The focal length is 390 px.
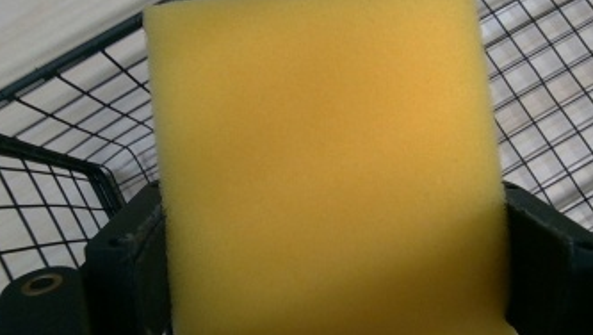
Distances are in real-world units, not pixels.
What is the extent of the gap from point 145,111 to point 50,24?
0.065 m

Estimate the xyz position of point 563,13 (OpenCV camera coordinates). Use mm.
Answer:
(119, -69, 172)

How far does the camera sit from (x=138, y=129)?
0.564ft

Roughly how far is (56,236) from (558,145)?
22.1cm

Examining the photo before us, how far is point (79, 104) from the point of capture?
174mm

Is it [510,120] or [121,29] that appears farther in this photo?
[510,120]

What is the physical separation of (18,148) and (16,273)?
7.9 cm

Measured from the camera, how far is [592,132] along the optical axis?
6.51 inches

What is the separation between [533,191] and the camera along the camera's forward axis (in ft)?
0.538

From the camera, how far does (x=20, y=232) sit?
16.9cm

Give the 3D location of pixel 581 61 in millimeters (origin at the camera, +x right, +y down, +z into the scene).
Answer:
(125, -46, 169)

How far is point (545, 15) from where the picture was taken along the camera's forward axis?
172 mm

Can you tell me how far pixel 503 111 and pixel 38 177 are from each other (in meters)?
0.207

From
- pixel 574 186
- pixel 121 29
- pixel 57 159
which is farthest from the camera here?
pixel 574 186

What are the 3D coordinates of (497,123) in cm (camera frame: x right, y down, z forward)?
(8.7, -1.9, 16.7)

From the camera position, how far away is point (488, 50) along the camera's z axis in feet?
0.561

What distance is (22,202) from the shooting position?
0.171 metres

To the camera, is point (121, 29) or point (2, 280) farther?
point (2, 280)

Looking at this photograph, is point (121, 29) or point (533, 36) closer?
point (121, 29)

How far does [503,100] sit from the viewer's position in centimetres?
16.8

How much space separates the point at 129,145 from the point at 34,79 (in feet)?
0.238

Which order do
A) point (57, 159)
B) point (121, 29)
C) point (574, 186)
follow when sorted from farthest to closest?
point (574, 186) > point (57, 159) > point (121, 29)
